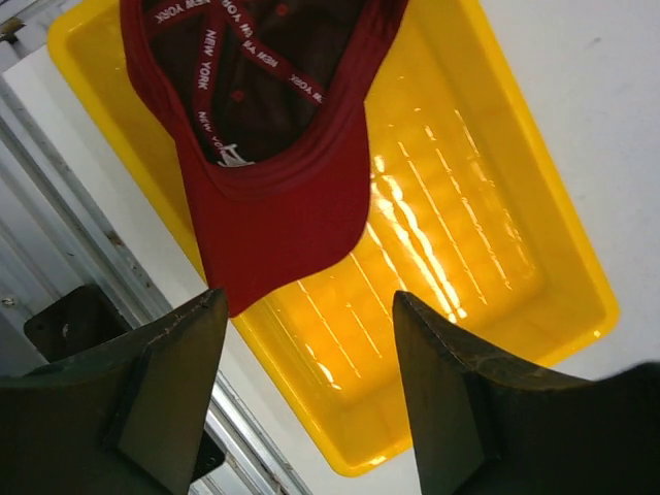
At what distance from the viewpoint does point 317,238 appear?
0.314m

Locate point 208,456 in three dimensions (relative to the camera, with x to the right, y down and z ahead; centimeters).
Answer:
(-10.2, 18.4, 36.2)

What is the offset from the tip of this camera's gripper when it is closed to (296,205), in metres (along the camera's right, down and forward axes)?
(-0.014, -0.050, 0.151)

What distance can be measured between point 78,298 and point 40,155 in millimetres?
117

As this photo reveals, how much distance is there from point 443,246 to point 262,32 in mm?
219

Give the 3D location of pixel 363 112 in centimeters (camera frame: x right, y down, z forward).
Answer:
(3.2, -10.6, 31.1)

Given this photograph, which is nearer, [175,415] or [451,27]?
[175,415]

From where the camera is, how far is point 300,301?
34.3 cm

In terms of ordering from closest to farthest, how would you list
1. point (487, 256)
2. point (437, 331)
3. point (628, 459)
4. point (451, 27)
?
point (628, 459) → point (437, 331) → point (451, 27) → point (487, 256)

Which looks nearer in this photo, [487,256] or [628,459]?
[628,459]

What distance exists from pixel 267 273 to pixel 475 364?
223 mm

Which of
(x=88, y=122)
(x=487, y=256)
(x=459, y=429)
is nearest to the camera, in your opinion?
(x=459, y=429)

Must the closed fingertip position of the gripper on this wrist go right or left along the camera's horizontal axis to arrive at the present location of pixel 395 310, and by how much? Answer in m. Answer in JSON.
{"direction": "right", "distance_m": 0.030}

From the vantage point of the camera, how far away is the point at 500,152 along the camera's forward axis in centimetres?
30.7

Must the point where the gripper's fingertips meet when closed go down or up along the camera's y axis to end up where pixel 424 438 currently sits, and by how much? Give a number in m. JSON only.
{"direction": "down", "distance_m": 0.029}

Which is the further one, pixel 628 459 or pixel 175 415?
pixel 175 415

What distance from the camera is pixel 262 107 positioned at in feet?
1.017

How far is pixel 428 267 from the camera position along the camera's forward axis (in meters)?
0.346

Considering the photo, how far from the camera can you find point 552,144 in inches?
13.17

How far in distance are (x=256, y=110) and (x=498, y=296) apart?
0.842ft

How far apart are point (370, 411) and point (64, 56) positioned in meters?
0.337

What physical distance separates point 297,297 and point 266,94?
163 millimetres

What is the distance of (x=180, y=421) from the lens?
104mm

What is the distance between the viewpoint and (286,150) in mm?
305

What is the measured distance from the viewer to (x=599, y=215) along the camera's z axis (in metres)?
0.348

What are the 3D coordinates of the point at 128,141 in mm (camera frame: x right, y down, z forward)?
(-122, -69, 252)

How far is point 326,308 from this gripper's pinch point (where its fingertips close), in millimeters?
200
